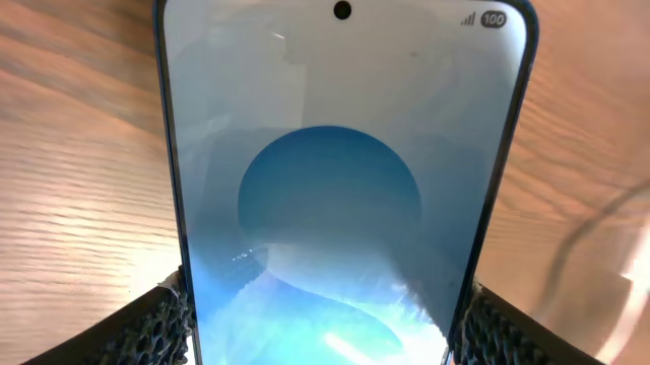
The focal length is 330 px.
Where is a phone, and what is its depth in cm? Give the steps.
Pixel: (341, 100)
Edge pixels: (173, 182), (498, 182)
Span in the image = 498 - 173 = 325 px
Real span: about 7.7 cm
Distance = focal length * real span / span in the image = 330 * 7.7 / 325 = 7.8 cm
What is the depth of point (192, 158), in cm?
7.7
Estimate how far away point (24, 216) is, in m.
0.14
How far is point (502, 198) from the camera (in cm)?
28.9
